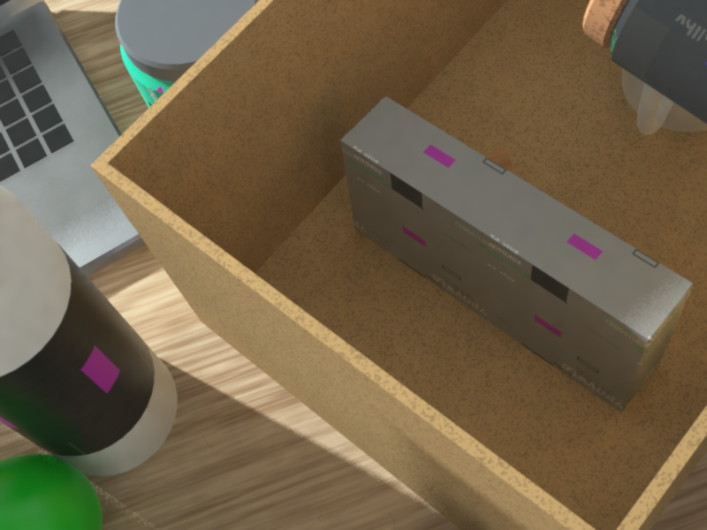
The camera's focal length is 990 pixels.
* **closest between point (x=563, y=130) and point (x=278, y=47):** Point (x=278, y=47)
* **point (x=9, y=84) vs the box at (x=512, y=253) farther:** Point (x=9, y=84)
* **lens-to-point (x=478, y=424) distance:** 52cm
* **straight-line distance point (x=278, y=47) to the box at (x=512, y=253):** 15cm
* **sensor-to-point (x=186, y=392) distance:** 55cm
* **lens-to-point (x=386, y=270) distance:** 56cm
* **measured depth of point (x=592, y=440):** 50cm
